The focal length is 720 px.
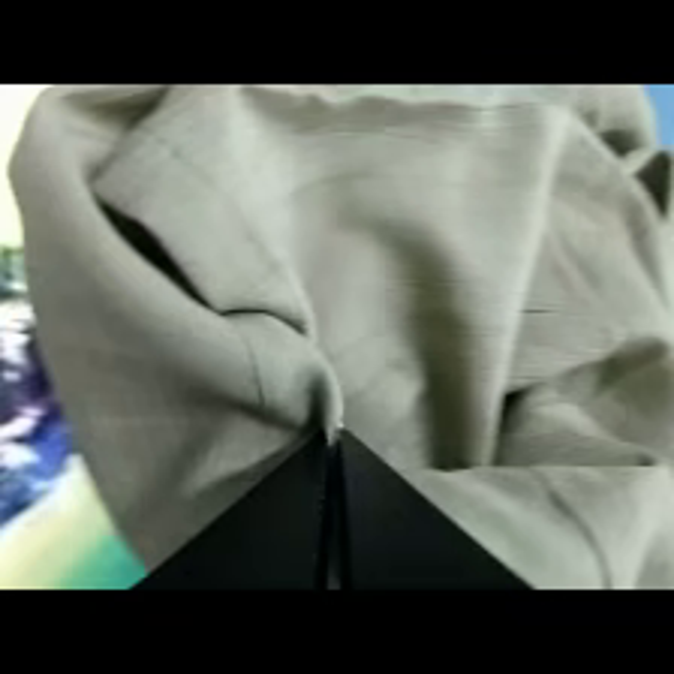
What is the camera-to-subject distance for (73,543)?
0.165 meters

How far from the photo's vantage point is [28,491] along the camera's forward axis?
156 mm
